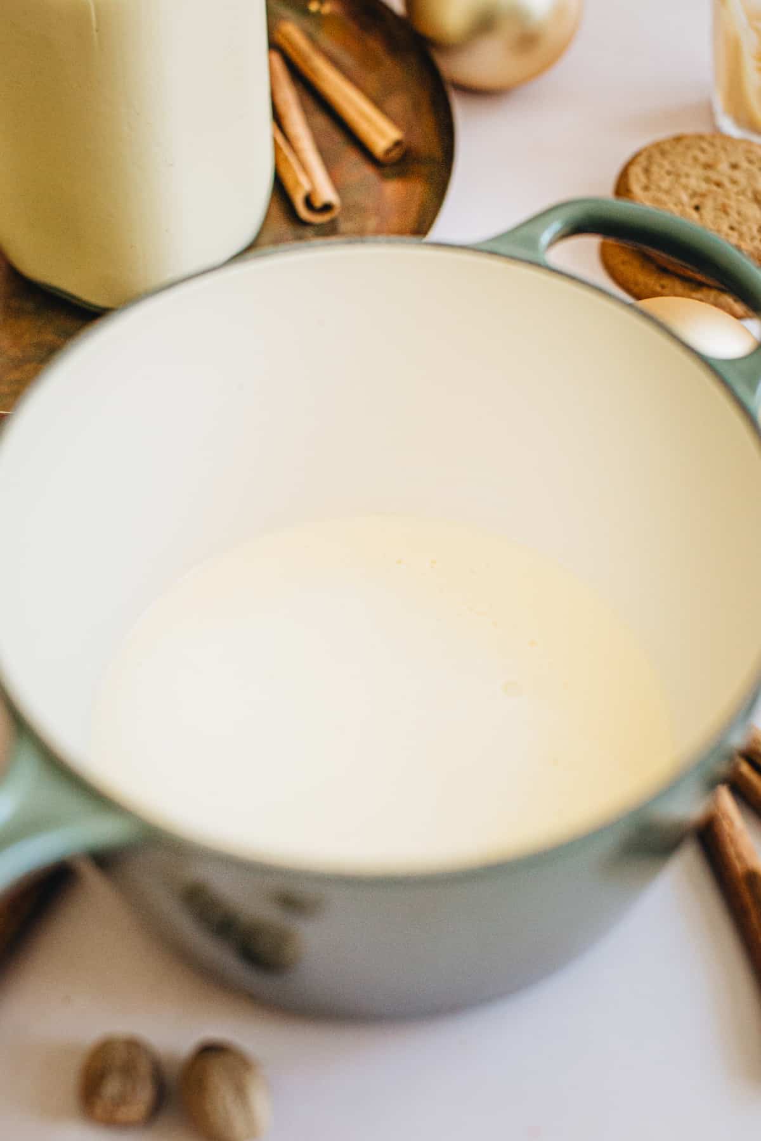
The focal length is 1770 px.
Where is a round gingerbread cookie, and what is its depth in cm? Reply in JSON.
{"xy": [661, 279], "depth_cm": 59.7}
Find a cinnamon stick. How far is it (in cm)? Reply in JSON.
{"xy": [304, 151], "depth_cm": 61.9}
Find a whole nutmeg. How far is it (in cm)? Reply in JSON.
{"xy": [121, 1082], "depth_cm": 42.3}
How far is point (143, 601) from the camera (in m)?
0.531
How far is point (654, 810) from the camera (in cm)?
38.2
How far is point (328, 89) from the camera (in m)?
0.643
